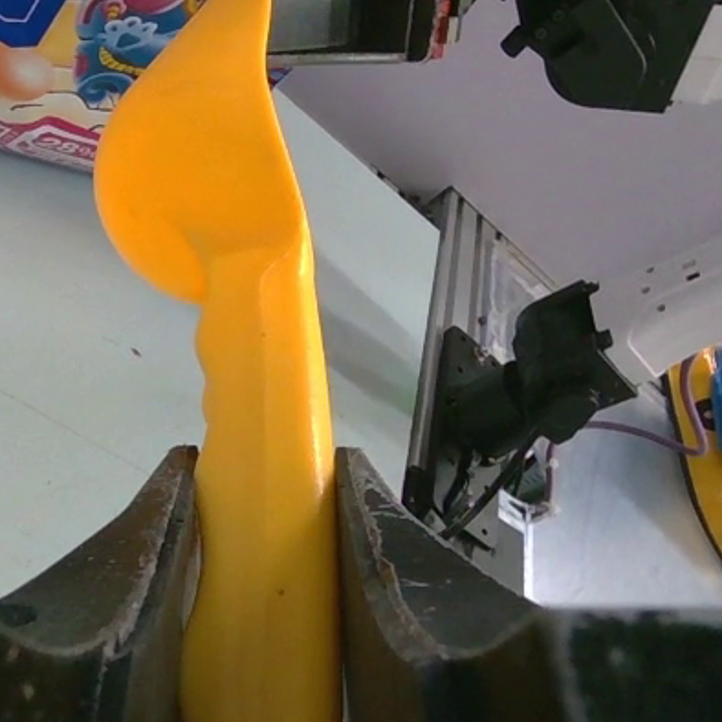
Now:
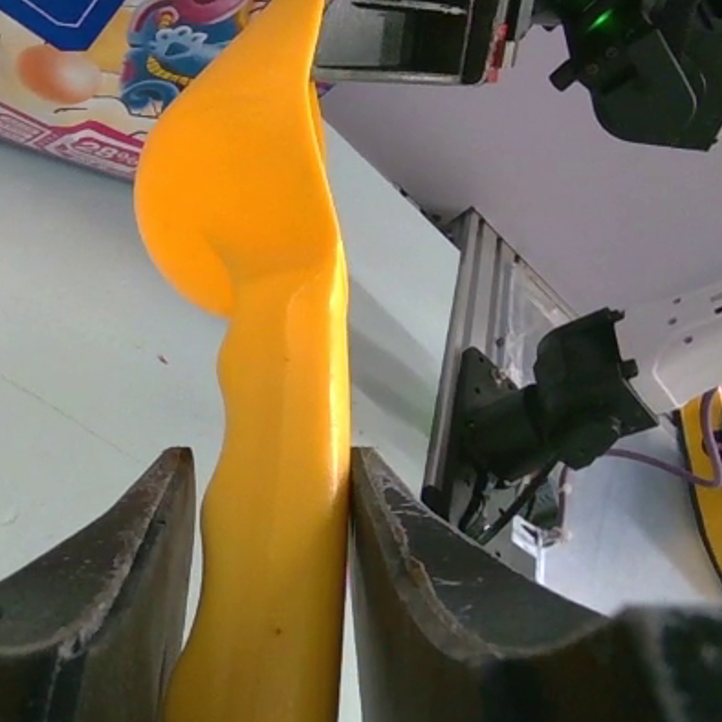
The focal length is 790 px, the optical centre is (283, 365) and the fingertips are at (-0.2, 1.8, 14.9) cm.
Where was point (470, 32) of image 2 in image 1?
[413, 9]
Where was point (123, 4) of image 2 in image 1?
out of view
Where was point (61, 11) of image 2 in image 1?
[8, 7]
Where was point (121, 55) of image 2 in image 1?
[73, 49]
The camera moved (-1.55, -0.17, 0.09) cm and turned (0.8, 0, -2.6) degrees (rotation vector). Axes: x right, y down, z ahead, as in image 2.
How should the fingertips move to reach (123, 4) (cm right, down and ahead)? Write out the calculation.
Match in image 1: out of view, so can't triangulate
Estimated depth ≈ 32.7 cm
Right of the camera = (x - centre x) · depth / focal length = (123 - 283) · 32.7 / 790 = -6.6 cm
Down from the camera = (y - centre y) · depth / focal length = (4 - 365) · 32.7 / 790 = -14.9 cm
From the fingertips = (right, down, depth) - fingertips = (-6.6, -14.9, 32.7) - (-0.2, 1.8, 14.9) = (-6.4, -16.7, 17.8) cm
Between the fingers? no
